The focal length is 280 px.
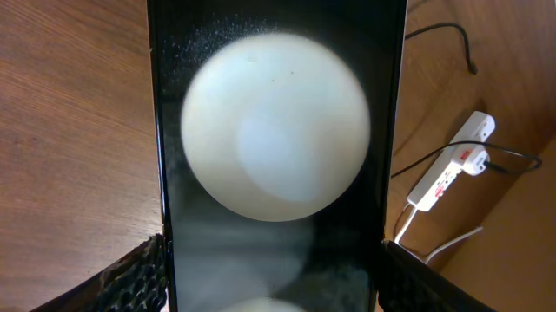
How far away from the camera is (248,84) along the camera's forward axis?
80 mm

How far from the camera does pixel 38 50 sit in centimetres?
20.5

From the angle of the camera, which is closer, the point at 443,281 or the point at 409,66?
the point at 443,281

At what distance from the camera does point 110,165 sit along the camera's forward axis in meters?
0.26

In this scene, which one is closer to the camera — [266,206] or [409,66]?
[266,206]

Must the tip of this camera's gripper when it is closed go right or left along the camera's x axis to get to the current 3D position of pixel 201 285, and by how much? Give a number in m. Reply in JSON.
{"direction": "left", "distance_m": 0.025}

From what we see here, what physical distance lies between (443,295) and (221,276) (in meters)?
0.07

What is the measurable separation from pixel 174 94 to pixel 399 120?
41.2 cm

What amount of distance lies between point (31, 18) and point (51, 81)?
0.04 m

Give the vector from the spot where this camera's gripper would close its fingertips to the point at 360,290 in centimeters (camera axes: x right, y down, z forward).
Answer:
(3.0, 1.4, 0.5)

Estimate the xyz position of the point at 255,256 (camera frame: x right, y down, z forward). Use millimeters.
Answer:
(-8, 34, 95)

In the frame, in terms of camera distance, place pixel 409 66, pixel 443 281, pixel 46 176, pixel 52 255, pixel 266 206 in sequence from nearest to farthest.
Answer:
pixel 443 281, pixel 266 206, pixel 46 176, pixel 52 255, pixel 409 66

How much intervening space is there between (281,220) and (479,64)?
1.736 ft

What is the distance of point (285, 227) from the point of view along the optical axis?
9.3cm

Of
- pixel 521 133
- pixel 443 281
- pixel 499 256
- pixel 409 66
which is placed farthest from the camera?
pixel 499 256

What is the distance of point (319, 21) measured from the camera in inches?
3.02

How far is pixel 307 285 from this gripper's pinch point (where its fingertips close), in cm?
1.7

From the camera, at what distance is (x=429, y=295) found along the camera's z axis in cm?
6.6

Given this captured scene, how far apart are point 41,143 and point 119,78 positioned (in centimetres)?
8.3

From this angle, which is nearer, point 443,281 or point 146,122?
point 443,281

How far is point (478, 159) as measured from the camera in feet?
1.57

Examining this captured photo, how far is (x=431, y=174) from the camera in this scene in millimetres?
525

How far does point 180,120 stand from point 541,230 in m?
0.94

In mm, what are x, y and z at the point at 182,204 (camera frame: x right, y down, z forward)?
(-29, 14, 87)

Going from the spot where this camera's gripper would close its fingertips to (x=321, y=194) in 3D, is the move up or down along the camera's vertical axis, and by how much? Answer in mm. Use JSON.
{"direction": "up", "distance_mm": 22}

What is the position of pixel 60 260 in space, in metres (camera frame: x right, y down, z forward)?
(-0.220, 0.105, 0.282)

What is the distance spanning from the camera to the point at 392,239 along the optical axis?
58.6cm
